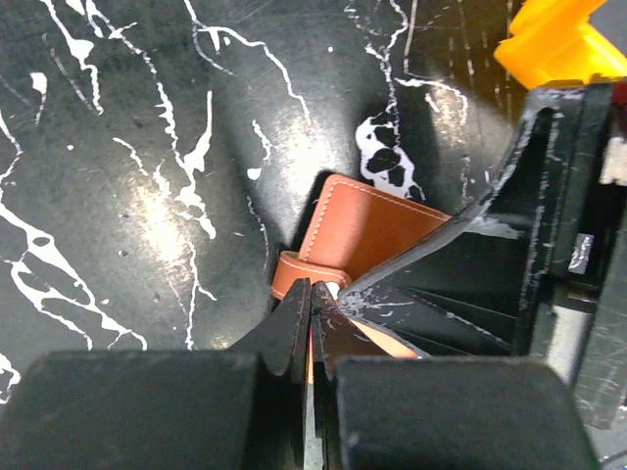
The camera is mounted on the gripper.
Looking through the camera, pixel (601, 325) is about 9 centimeters away.
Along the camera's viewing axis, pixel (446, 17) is 17 centimeters out.
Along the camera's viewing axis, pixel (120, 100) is 16 centimeters out.
